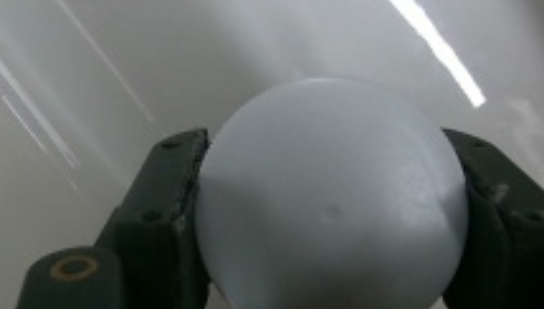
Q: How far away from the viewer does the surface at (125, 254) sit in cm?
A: 7.4 cm
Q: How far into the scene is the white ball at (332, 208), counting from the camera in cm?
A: 8.1 cm
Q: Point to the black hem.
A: not in the image
